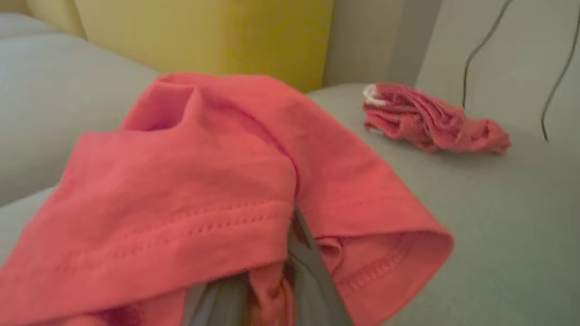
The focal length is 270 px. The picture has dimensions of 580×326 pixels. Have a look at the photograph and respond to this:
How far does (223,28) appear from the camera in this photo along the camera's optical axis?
56.4cm

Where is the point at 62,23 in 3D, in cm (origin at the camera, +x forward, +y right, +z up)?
(132.6, -116.8, 72.8)

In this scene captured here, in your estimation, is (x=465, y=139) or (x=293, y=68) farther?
(x=293, y=68)

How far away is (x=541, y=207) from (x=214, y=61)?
0.609 metres

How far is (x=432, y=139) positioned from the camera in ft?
1.200

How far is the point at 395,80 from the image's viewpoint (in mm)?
740

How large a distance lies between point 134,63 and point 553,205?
962 mm

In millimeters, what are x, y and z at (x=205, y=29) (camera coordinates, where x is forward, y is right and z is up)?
(598, -184, 291)

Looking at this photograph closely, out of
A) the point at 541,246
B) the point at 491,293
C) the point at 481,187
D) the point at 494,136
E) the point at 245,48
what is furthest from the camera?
the point at 245,48

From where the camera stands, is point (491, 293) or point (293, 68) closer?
point (491, 293)

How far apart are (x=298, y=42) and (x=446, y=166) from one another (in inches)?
17.52

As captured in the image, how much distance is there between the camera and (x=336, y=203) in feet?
0.327

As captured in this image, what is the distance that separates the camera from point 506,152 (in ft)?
1.332

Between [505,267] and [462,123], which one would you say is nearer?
[505,267]

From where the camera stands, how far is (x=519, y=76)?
28.22 inches

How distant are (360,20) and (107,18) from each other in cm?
86.8

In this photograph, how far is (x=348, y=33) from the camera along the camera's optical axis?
0.725m

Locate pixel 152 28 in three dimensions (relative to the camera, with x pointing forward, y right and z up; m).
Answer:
(0.742, -0.377, 0.373)

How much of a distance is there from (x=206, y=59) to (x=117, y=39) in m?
0.562

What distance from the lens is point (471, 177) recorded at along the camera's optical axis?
1.113 ft

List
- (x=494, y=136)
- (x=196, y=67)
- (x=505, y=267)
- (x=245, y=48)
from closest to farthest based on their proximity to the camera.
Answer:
(x=505, y=267), (x=494, y=136), (x=245, y=48), (x=196, y=67)

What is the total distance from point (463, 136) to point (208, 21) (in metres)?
0.523

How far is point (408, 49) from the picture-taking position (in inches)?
28.93
